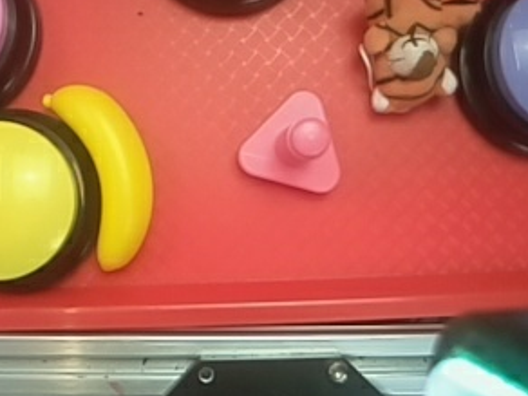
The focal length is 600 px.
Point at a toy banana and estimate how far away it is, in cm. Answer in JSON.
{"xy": [113, 169], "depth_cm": 27.1}
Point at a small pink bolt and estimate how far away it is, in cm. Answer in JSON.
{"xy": [293, 147], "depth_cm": 23.8}
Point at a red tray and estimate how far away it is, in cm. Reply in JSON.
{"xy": [483, 239], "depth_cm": 29.4}
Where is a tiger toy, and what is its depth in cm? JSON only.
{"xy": [405, 44], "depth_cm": 26.2}
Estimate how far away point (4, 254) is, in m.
0.259
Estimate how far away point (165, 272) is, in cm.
29.0
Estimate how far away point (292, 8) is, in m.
0.295
